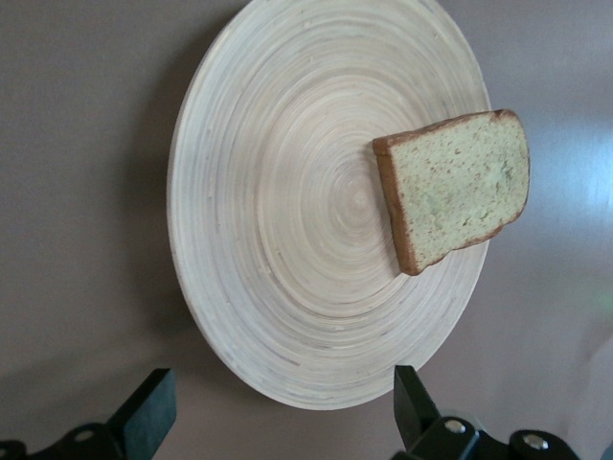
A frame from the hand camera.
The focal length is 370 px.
[request] Work out how much the end effector should move sideways and vertically to point at the plate @ (299,296).
[reply] right: 0.3 cm; up: 1.0 cm
[request] Give the straight-line distance between the bread @ (454,174) and the tool tip.
[reply] 21.9 cm
[request] Along the approach direction, how far must the gripper still advance to reach the plate @ (299,296)?
[reply] 9.7 cm
